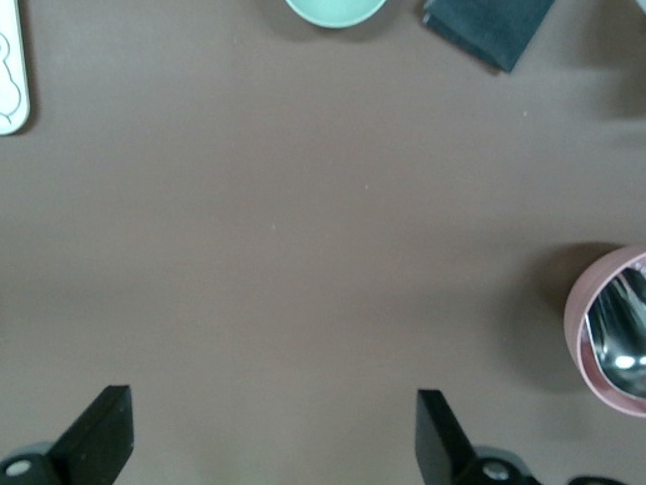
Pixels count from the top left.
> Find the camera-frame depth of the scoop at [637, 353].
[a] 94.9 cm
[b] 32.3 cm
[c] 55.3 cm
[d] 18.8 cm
[c] 55.3 cm
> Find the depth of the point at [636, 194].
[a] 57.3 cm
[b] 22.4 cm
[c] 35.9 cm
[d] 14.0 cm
[a] 57.3 cm
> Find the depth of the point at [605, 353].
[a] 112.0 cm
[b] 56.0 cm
[b] 56.0 cm
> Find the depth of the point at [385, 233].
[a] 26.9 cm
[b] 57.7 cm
[b] 57.7 cm
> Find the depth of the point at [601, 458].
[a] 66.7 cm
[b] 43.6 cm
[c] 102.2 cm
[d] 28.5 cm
[a] 66.7 cm
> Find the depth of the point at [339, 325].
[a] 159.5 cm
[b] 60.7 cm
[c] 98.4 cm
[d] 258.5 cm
[b] 60.7 cm
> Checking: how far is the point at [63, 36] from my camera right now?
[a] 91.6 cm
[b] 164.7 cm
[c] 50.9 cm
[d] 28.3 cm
[c] 50.9 cm
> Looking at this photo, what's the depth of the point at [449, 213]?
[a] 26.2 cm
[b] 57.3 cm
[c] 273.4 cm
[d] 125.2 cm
[b] 57.3 cm
